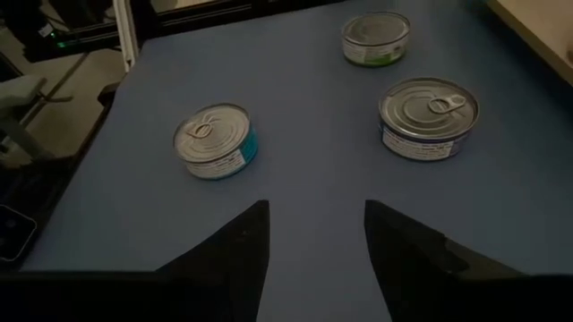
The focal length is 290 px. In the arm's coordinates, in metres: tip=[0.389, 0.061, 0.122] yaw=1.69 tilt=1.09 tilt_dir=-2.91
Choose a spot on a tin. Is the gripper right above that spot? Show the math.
Tin: at (428, 110)
Spot straight below the gripper: (340, 306)
Error right in the image: about 0.100 m
Error up in the image: about 0.152 m
Image right, in the arm's axes = (cos(yaw), sin(yaw)) = (cos(1.69), sin(1.69)) = (-0.119, 0.993)
Image up, in the arm's axes = (-sin(yaw), cos(yaw)) = (-0.993, -0.119)
Move = error right * image right + error up * image up = 0.100 * (-0.119, 0.993) + 0.152 * (-0.993, -0.119) = (-0.163, 0.081) m
Goal = tip + move = (0.389, 0.061) + (-0.163, 0.081) = (0.226, 0.142) m
Length of the move = sqrt((-0.163)^2 + 0.081^2) = 0.182 m
Lined up (within 0.02 m)? 0.182 >= 0.02, so no
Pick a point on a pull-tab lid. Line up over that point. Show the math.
Pull-tab lid: at (211, 133)
Spot straight below the gripper: (340, 306)
Error right in the image: about -0.112 m
Error up in the image: about 0.165 m
Image right, in the arm's axes = (cos(yaw), sin(yaw)) = (cos(1.69), sin(1.69)) = (-0.119, 0.993)
Image up, in the arm's axes = (-sin(yaw), cos(yaw)) = (-0.993, -0.119)
Move = error right * image right + error up * image up = -0.112 * (-0.119, 0.993) + 0.165 * (-0.993, -0.119) = (-0.151, -0.131) m
Goal = tip + move = (0.389, 0.061) + (-0.151, -0.131) = (0.238, -0.070) m
Length of the move = sqrt((-0.151)^2 + (-0.131)^2) = 0.200 m
Already lined up (within 0.02 m)? 0.200 >= 0.02, so no
